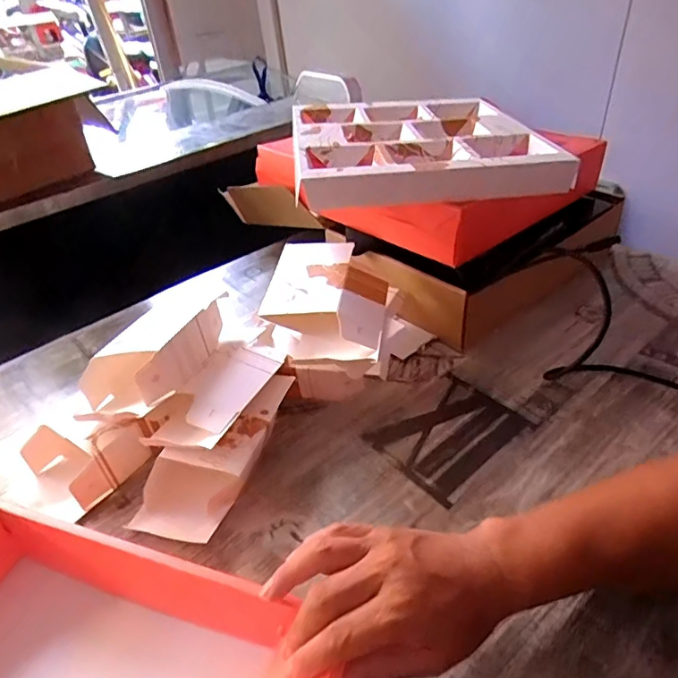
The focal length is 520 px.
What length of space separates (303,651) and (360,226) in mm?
493

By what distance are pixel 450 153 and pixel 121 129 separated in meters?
2.112

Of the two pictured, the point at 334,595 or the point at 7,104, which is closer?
the point at 334,595

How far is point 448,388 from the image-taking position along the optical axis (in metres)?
0.590

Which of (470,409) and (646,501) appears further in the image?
(470,409)

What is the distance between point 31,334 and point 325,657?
35.75 inches

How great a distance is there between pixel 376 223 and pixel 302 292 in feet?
0.522

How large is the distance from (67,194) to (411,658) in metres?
0.948

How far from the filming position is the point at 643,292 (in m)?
0.706

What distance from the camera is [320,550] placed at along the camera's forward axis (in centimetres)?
34.1

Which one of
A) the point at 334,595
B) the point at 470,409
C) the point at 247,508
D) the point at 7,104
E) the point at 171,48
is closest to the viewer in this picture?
the point at 334,595

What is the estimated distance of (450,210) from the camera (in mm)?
557

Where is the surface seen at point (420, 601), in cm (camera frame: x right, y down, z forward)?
(5.0, 16.0, 31.9)

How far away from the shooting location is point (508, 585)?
343 mm

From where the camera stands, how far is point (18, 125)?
86.8 centimetres

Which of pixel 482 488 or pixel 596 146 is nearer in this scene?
pixel 482 488

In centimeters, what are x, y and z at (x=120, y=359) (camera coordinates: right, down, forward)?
(-21.7, 2.0, 52.0)

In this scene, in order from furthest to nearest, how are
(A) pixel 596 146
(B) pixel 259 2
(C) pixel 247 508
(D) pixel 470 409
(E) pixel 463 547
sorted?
(B) pixel 259 2 > (A) pixel 596 146 > (D) pixel 470 409 > (C) pixel 247 508 > (E) pixel 463 547

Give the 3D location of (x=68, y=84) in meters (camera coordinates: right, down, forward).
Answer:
(-0.453, -0.426, 0.876)

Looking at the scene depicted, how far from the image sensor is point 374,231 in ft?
2.163

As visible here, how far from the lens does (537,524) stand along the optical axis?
36.4 cm

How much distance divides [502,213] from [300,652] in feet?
1.586

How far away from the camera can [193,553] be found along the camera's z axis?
0.450m
